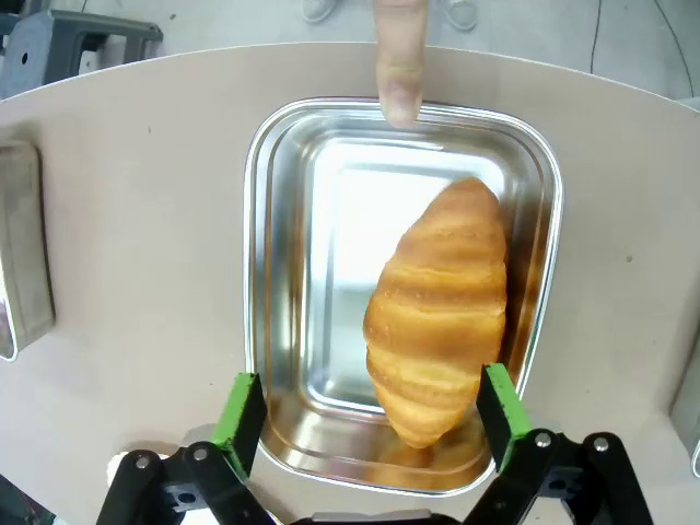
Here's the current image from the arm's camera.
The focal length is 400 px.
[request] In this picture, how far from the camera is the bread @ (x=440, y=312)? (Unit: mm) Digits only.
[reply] 170
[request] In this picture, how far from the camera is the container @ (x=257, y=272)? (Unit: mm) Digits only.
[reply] 172
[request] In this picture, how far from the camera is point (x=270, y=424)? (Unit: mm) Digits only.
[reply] 202
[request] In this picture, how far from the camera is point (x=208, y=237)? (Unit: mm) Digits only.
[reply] 228
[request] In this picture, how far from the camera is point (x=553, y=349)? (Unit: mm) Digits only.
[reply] 208
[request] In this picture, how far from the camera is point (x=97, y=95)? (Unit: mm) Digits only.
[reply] 215
